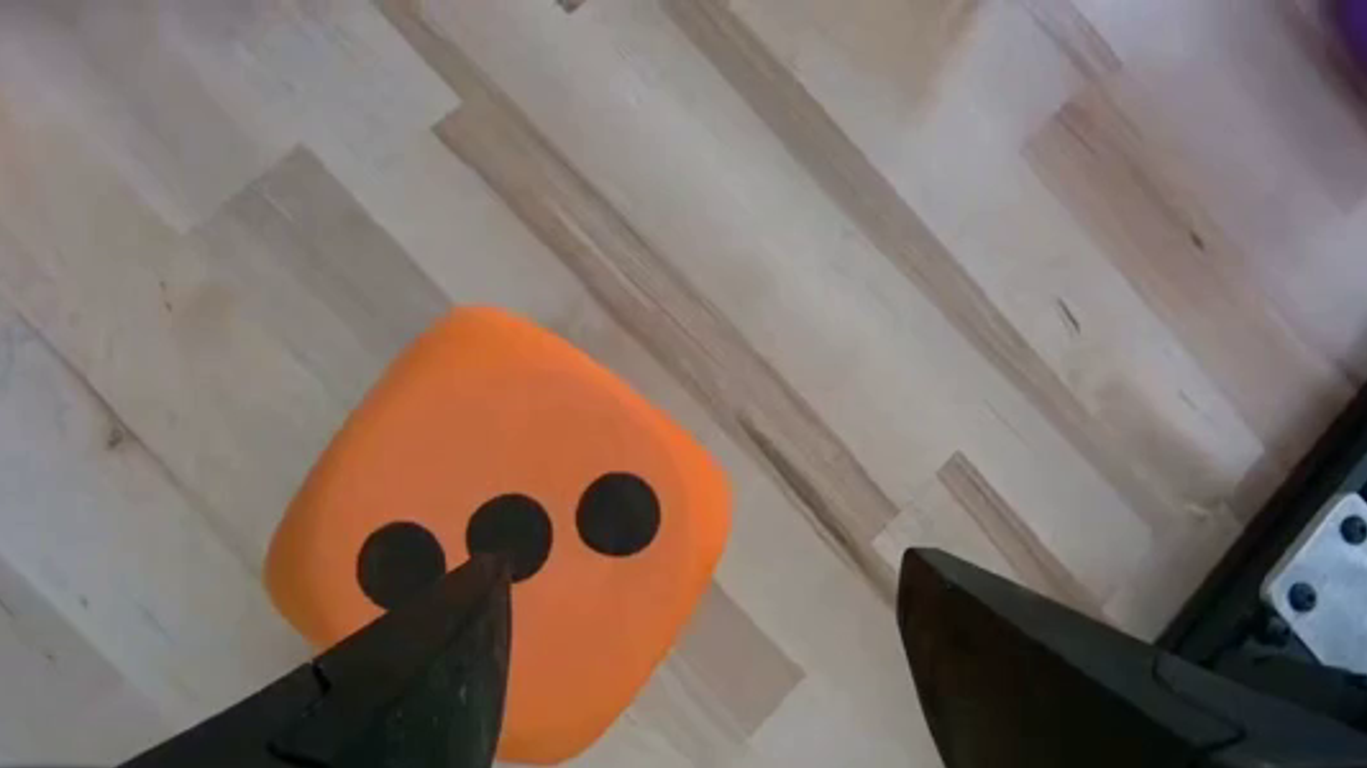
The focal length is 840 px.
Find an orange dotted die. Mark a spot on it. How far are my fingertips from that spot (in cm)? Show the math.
Where the fingertips would meet: at (726, 599), depth ≈ 10.9 cm
Orange dotted die: at (505, 456), depth ≈ 16.6 cm
Forward = object depth - fingertip depth = 16.6 - 10.9 = 5.7 cm
Right of the fingertips ≈ -3.8 cm
Down from the fingertips ≈ -1.8 cm
Straight-line distance = √(forward² + right² + down²) = √(5.7² + (-3.8)² + (-1.8)²) = 7.1 cm
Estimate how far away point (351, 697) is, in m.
0.067
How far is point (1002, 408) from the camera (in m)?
0.275
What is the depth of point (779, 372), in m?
0.262
